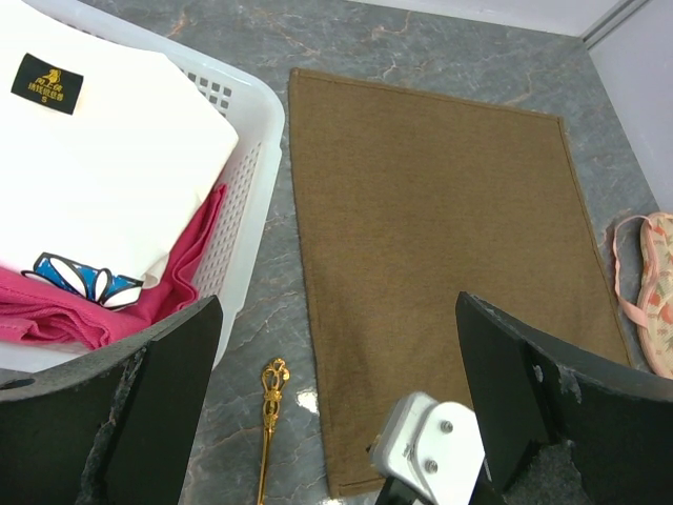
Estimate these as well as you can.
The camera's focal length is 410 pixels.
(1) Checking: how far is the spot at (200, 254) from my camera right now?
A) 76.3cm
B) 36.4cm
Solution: B)
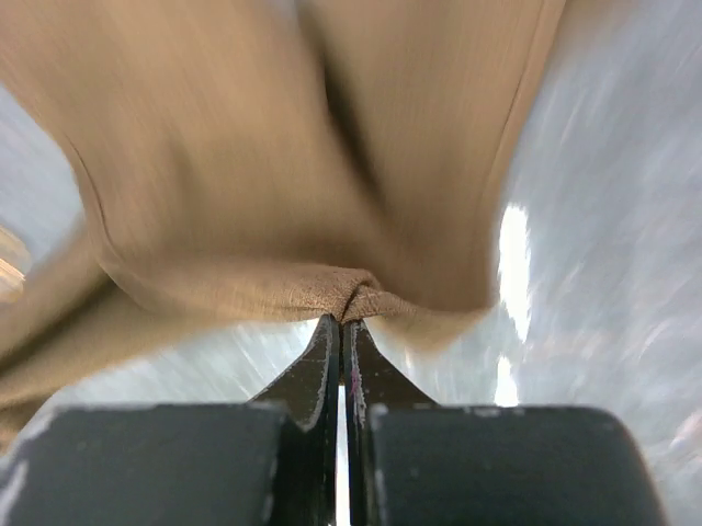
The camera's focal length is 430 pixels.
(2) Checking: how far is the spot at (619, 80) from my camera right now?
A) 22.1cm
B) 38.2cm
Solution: A)
